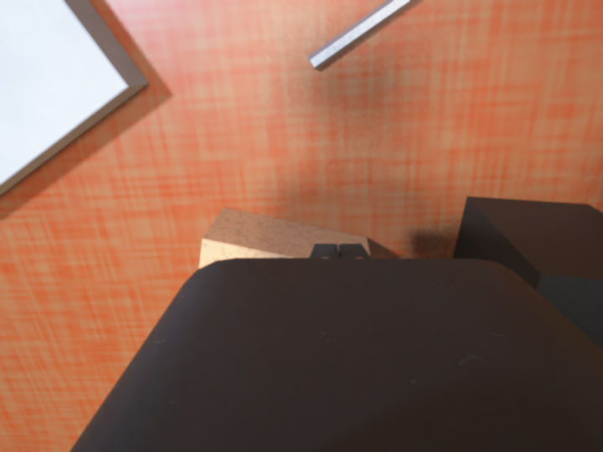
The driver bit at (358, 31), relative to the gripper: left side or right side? Right.
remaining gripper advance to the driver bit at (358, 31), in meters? Roughly 0.07 meters.
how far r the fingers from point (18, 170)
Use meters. Roughly 0.18 meters.
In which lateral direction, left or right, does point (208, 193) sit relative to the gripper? Left.
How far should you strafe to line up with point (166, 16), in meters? Left 0.09 meters.
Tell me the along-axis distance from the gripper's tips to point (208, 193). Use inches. Roughly 3 inches.
